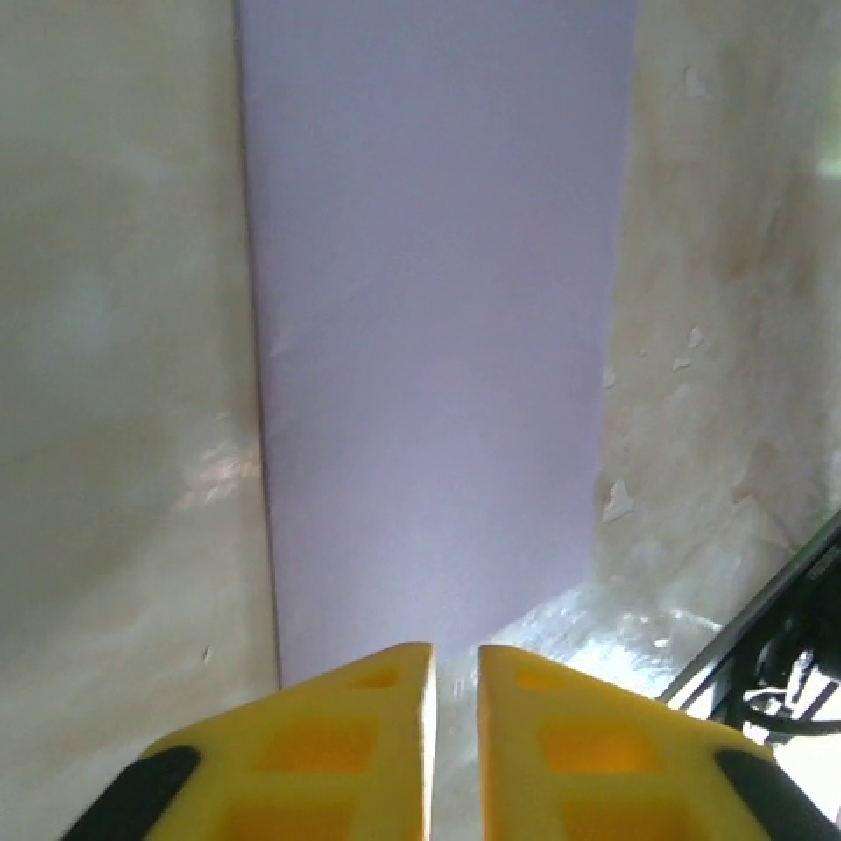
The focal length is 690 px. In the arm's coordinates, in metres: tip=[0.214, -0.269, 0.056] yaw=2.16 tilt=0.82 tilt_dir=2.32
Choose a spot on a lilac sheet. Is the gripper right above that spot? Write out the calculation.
Lilac sheet: at (433, 141)
Going straight down, the gripper lands at: (276, 561)
Error right in the image ≈ 0.038 m
Error up in the image ≈ 0.071 m
Image right, in the arm's axes = (cos(yaw), sin(yaw)) = (cos(2.16), sin(2.16)) = (-0.556, 0.831)
Image up, in the arm's axes = (-sin(yaw), cos(yaw)) = (-0.831, -0.556)
Move = error right · image right + error up · image up = 0.038 · (-0.556, 0.831) + 0.071 · (-0.831, -0.556) = (-0.080, -0.008) m
New position = tip + move = (0.214, -0.269) + (-0.080, -0.008) = (0.134, -0.277) m
Distance to move = √((-0.080)² + (-0.008)²) = 0.080 m
Lined up (within 0.02 m)? 0.080 ≥ 0.02, so no
